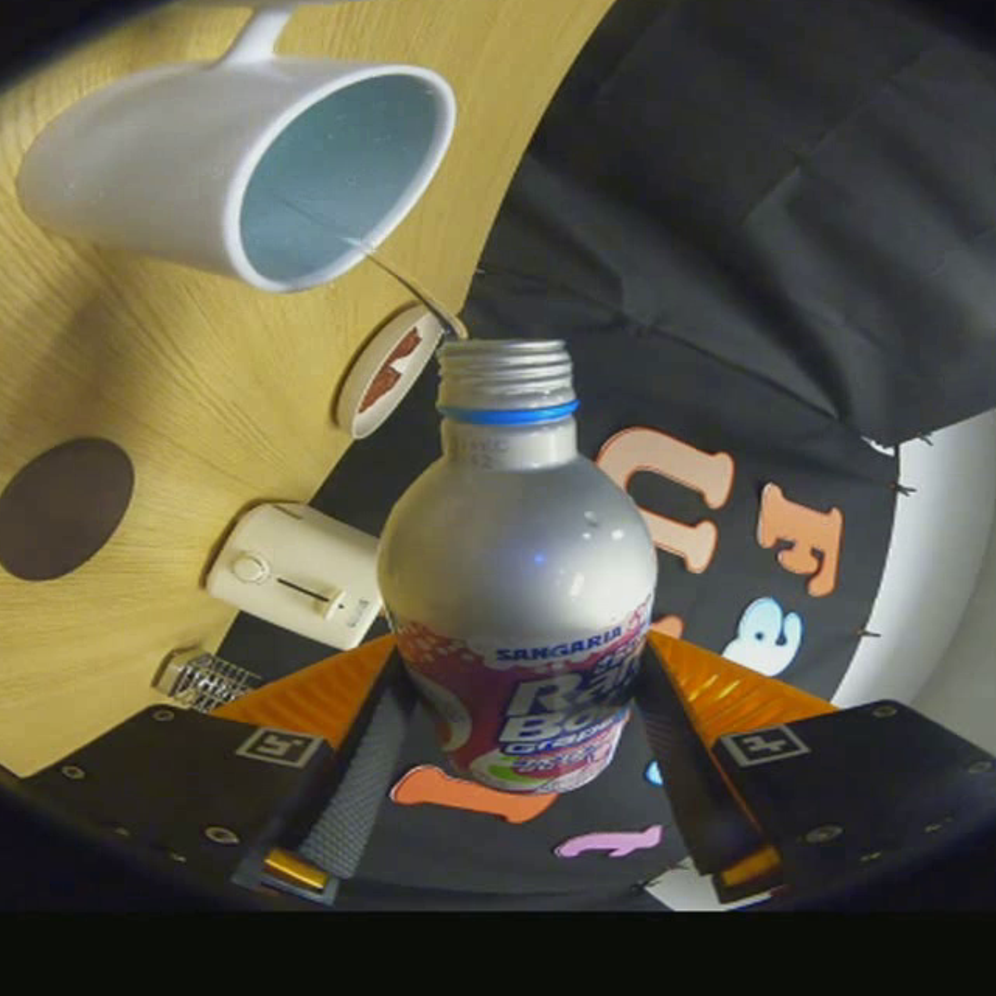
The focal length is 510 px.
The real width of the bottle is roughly 5.9 centimeters.
